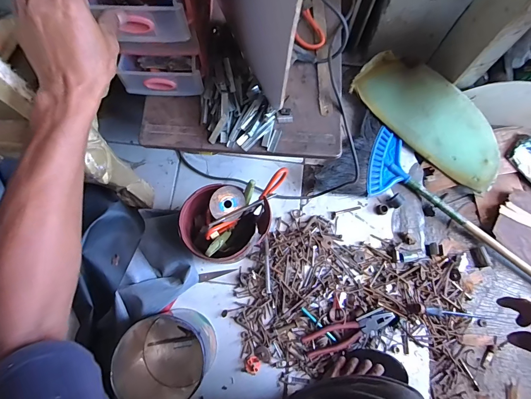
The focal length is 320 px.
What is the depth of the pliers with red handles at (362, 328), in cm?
65.3
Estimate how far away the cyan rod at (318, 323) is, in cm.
65.6
